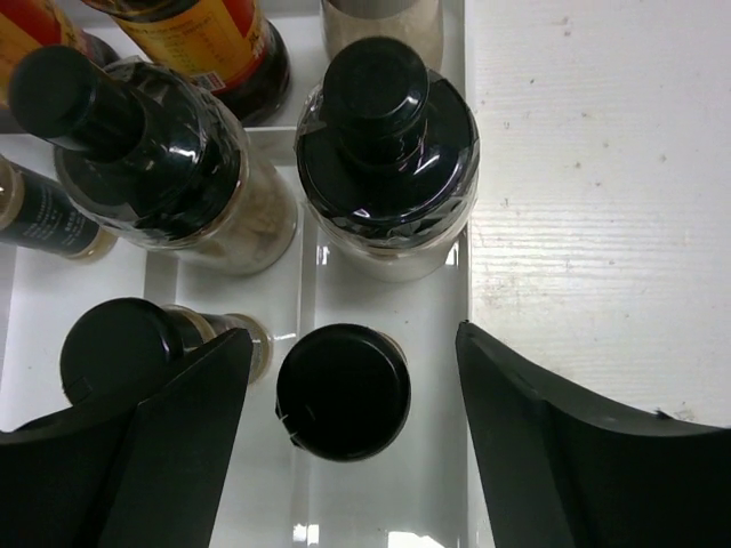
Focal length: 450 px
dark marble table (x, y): not in frame
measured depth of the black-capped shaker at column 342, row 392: 13.4 cm
